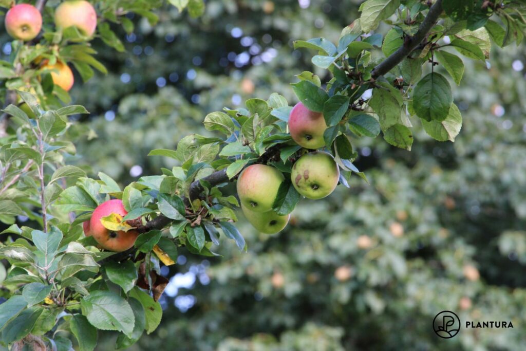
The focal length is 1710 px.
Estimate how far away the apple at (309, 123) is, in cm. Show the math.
Edges: (303, 103), (303, 147)
True span: about 5.7 cm
Span in the image = 147 - 103 = 44 px
Distance from the camera = focal length * true span / span in the image = 1710 * 5.7 / 44 = 221.5 cm
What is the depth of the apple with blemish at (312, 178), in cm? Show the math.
Edges: (290, 176), (339, 176)
True span: about 6.4 cm
Span in the image = 339 - 290 = 49 px
Distance from the camera = focal length * true span / span in the image = 1710 * 6.4 / 49 = 223.3 cm
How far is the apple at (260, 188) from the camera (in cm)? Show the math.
Edges: (266, 165), (249, 209)
True span: about 6.2 cm
Span in the image = sqrt((266 - 249)^2 + (209 - 165)^2) = 47 px
Distance from the camera = focal length * true span / span in the image = 1710 * 6.2 / 47 = 225.6 cm
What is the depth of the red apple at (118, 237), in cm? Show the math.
Edges: (99, 204), (123, 251)
True span: about 7.0 cm
Span in the image = sqrt((123 - 99)^2 + (251 - 204)^2) = 53 px
Distance from the camera = focal length * true span / span in the image = 1710 * 7.0 / 53 = 225.8 cm
